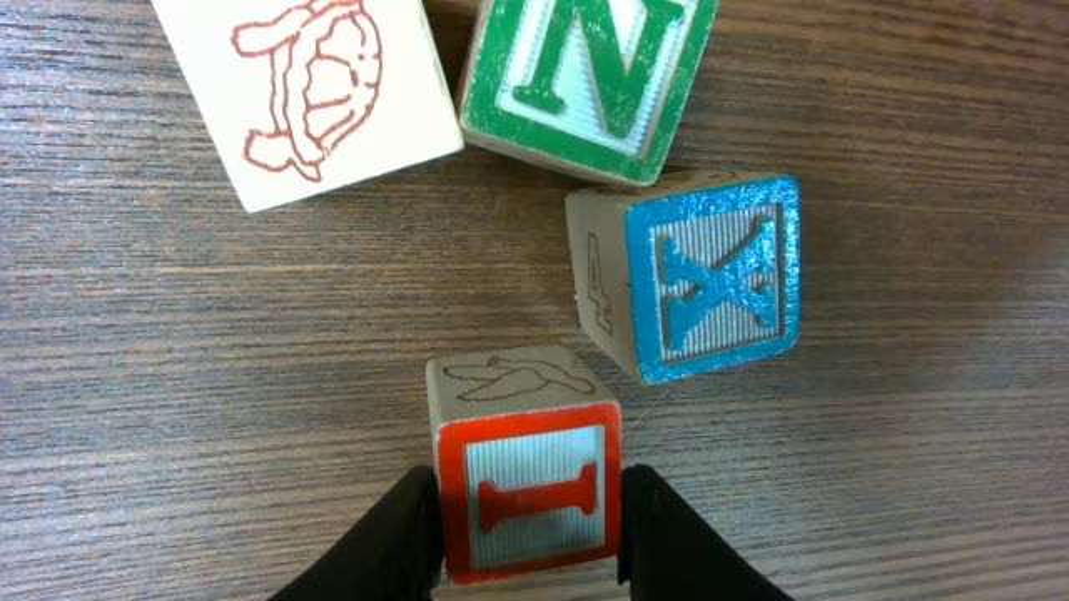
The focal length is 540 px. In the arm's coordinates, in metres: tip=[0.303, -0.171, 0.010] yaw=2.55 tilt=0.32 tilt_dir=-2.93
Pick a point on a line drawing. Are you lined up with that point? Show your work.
Line drawing: pixel (510, 378)
Going straight down, the gripper lands at: (531, 493)
Gap right in the picture ≈ -0.002 m
Gap up in the picture ≈ 0.019 m
Picture right, in the arm's axes = (cos(yaw), sin(yaw)) = (cos(2.55), sin(2.55)) = (-0.830, 0.558)
Picture up, in the arm's axes = (-sin(yaw), cos(yaw)) = (-0.558, -0.830)
Move = gap right · picture right + gap up · picture up = -0.002 · (-0.830, 0.558) + 0.019 · (-0.558, -0.830) = (-0.009, -0.017) m
New position = tip + move = (0.303, -0.171) + (-0.009, -0.017) = (0.294, -0.188) m
Length of the move = √((-0.009)² + (-0.017)²) = 0.019 m
Lined up (within 0.02 m)? 0.019 < 0.02, so yes
